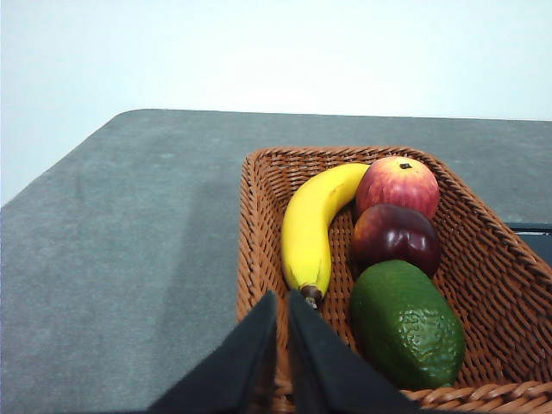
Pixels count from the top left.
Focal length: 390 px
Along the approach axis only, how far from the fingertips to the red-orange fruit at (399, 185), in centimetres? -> roughly 20.5 cm
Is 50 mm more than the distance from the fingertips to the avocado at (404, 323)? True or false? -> false
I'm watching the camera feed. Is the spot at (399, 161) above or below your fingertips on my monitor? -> above
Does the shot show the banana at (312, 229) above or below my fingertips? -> above
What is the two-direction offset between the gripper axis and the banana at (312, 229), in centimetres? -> right by 2.2 cm; down by 4.9 cm
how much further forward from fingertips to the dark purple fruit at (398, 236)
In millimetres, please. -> roughly 149 mm
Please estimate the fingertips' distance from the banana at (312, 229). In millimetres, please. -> roughly 176 mm
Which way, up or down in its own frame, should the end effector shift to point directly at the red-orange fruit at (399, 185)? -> down
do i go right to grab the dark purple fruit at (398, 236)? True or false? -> true
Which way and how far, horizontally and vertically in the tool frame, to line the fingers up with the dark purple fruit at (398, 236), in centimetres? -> right by 8.1 cm; down by 4.6 cm
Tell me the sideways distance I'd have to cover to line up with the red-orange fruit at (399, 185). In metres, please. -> right by 0.096 m
